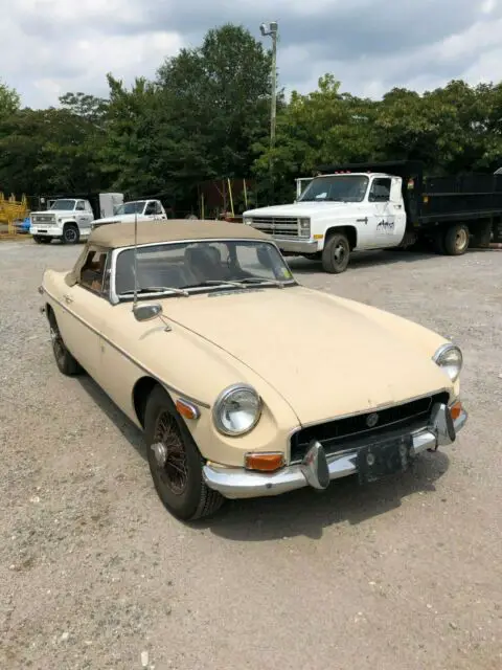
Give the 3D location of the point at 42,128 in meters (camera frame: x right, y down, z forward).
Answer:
(-13.43, -13.30, 35.41)

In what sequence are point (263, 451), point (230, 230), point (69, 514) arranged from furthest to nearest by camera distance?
point (230, 230) > point (69, 514) > point (263, 451)

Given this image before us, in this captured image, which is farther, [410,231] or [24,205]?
[24,205]

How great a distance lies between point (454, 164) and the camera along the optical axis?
68.6ft

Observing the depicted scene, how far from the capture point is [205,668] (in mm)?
2207

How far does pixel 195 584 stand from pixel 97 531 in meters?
0.74

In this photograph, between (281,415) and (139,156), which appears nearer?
(281,415)

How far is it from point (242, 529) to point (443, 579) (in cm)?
108

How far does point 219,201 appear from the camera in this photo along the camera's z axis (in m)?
28.4

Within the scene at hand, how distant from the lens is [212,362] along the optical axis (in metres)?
2.99

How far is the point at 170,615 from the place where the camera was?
8.16 ft

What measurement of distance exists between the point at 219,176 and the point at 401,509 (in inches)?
1092

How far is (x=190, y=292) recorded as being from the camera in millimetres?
4090

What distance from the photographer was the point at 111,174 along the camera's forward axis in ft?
106

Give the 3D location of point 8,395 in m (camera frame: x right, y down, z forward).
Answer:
(-2.26, 0.56, 5.12)

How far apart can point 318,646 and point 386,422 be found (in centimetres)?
123

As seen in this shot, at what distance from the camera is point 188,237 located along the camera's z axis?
14.3 ft

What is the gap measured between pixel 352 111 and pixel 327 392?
71.3 ft

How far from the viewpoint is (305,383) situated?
288 centimetres

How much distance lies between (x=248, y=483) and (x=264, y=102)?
3147 centimetres

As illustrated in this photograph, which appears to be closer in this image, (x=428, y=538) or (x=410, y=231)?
(x=428, y=538)

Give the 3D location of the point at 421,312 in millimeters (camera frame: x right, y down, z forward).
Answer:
(2497, -328, 8031)

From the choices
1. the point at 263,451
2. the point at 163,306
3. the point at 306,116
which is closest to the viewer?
the point at 263,451
